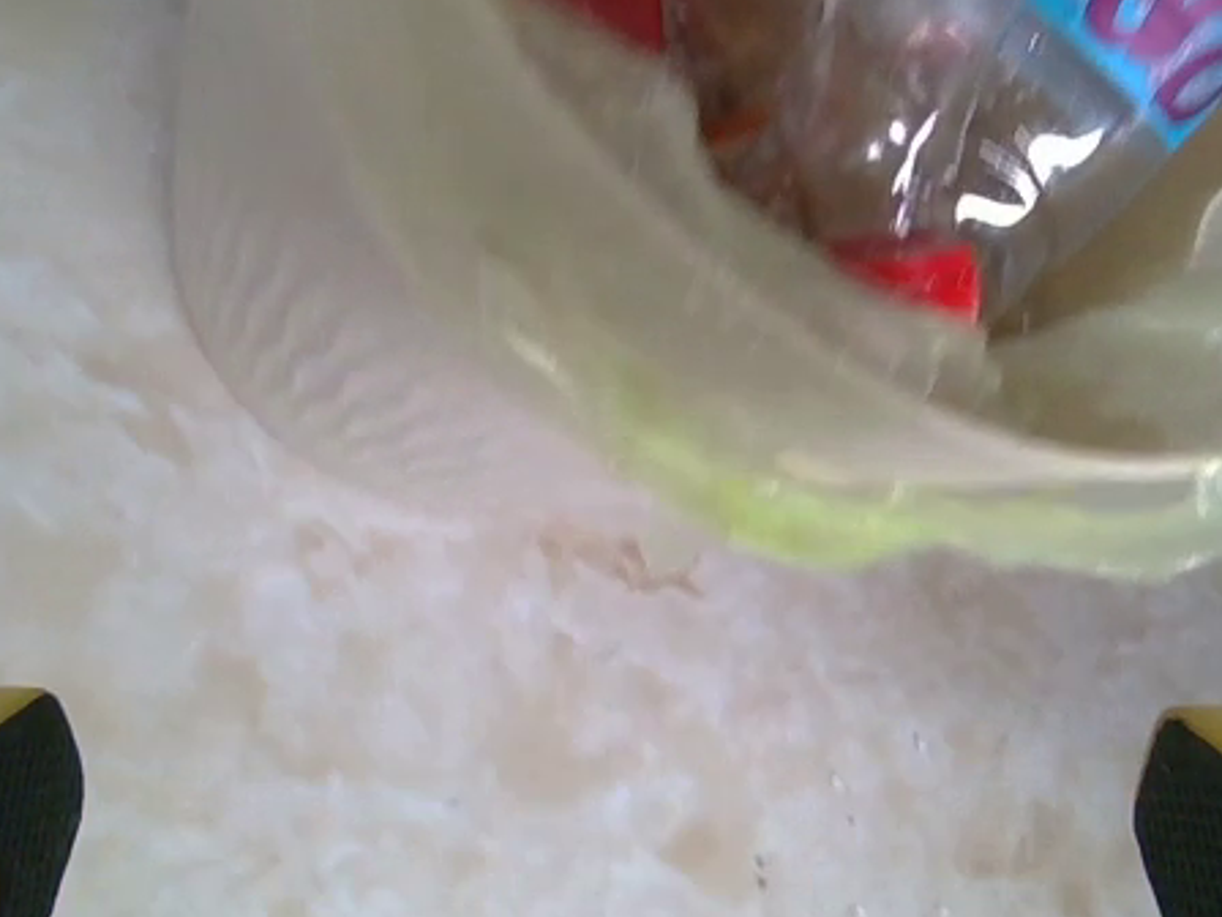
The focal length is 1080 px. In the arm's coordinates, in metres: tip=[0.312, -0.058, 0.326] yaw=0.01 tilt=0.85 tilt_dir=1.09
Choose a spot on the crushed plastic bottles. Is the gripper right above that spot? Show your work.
Crushed plastic bottles: pixel (893, 105)
Where the gripper would land: (161, 676)
Offset right in the image ≈ 0.081 m
Offset up in the image ≈ 0.104 m
Image right, in the arm's axes = (cos(yaw), sin(yaw)) = (cos(0.01), sin(0.01)) = (1.000, 0.010)
Image up, in the arm's axes = (-sin(yaw), cos(yaw)) = (-0.010, 1.000)
Move = offset right × image right + offset up × image up = 0.081 × (1.000, 0.010) + 0.104 × (-0.010, 1.000) = (0.080, 0.105) m
New position = tip + move = (0.312, -0.058) + (0.080, 0.105) = (0.392, 0.047) m
Length of the move = √(0.080² + 0.105²) = 0.132 m
Lined up (within 0.02 m)? 0.132 ≥ 0.02, so no
